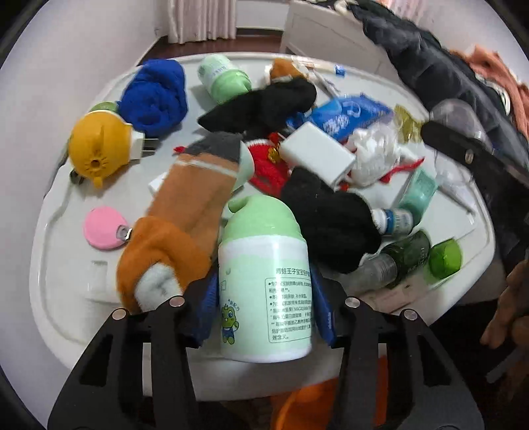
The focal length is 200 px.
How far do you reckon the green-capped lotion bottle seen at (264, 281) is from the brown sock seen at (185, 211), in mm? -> Roughly 53 millimeters.
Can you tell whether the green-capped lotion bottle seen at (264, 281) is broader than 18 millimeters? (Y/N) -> Y
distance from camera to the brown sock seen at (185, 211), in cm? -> Its depth is about 9.8 centimeters.
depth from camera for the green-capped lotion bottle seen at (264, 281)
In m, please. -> The camera is 0.080 meters from the green-capped lotion bottle seen at (264, 281).
